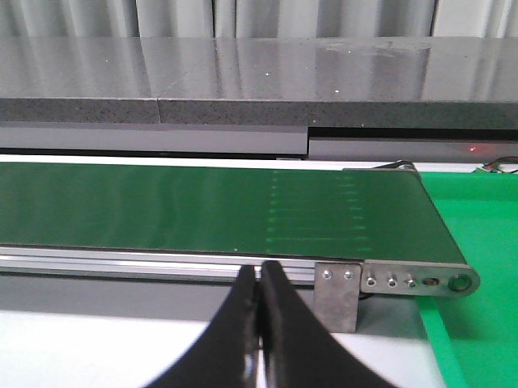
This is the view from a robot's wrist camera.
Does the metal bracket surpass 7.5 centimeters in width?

no

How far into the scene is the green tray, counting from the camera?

I'd say 41 centimeters.

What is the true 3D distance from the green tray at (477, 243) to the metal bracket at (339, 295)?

20 centimeters

